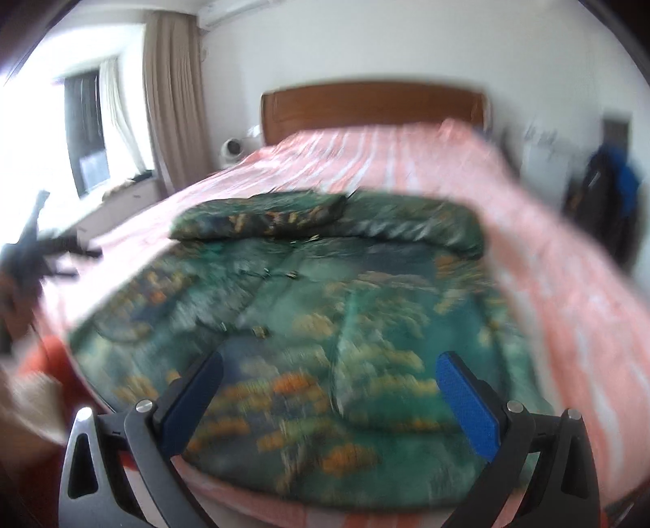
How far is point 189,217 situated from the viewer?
16.22 inches

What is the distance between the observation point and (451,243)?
0.310 m

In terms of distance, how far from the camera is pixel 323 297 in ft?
0.845

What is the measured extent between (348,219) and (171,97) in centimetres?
228.6

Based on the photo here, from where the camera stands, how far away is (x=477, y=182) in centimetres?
68.8

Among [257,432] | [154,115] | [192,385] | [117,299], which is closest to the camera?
[192,385]

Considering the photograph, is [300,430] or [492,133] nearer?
[300,430]

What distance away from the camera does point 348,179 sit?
764 millimetres

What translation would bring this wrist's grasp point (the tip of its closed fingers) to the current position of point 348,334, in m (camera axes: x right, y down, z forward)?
(0.018, 0.008, 0.083)

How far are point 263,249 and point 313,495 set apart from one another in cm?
32.7

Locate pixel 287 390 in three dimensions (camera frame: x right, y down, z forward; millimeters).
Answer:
(-30, 81, 173)

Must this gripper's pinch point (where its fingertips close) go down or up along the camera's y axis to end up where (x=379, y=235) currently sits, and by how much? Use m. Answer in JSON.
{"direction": "up", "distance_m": 0.105}

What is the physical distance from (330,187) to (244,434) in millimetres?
678

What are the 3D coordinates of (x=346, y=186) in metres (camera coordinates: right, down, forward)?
(0.056, -0.278, 0.681)

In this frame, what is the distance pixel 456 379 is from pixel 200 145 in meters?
2.592

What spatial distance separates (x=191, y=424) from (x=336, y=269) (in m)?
0.246

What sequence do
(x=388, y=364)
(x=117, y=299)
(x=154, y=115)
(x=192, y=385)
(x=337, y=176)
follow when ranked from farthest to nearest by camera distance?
(x=154, y=115)
(x=337, y=176)
(x=117, y=299)
(x=388, y=364)
(x=192, y=385)

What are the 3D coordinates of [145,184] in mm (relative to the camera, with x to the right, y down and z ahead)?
(-1556, -841, 1587)

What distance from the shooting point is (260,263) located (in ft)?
1.093

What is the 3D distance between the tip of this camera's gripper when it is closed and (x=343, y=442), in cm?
6.8

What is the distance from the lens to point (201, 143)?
190.6cm

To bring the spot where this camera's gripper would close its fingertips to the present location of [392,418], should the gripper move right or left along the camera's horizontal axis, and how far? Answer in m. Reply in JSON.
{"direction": "right", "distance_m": 0.043}

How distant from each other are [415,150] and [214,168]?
1921 mm

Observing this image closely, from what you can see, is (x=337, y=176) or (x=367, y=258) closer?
(x=367, y=258)

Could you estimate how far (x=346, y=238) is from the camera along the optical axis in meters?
0.368

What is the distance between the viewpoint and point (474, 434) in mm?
65

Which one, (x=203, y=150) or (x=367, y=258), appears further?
(x=203, y=150)
